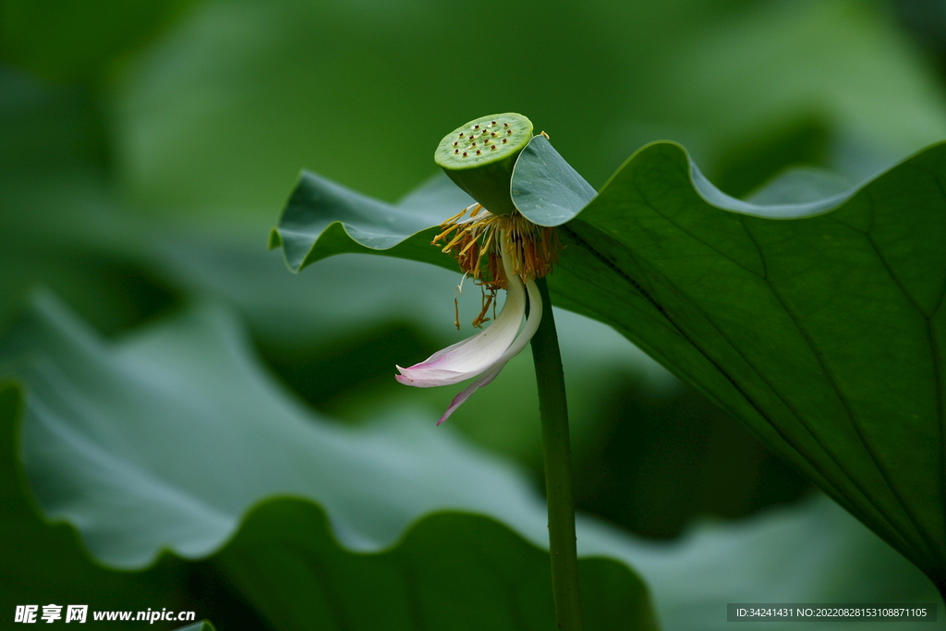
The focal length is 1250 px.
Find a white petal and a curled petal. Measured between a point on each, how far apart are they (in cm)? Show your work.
White petal: at (507, 354), depth ≈ 52.1 cm
Curled petal: at (481, 344), depth ≈ 53.8 cm
Gap in the image plane ≈ 1.1 cm
Depth gap = 53.8 - 52.1 = 1.7 cm
Straight-line distance = sqrt(gap in the image plane^2 + depth gap^2) = sqrt(1.1^2 + 1.7^2) = 2.0 cm
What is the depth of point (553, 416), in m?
0.547
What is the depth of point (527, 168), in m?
0.527
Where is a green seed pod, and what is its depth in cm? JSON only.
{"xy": [485, 157], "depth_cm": 53.1}
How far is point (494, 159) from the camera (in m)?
0.528
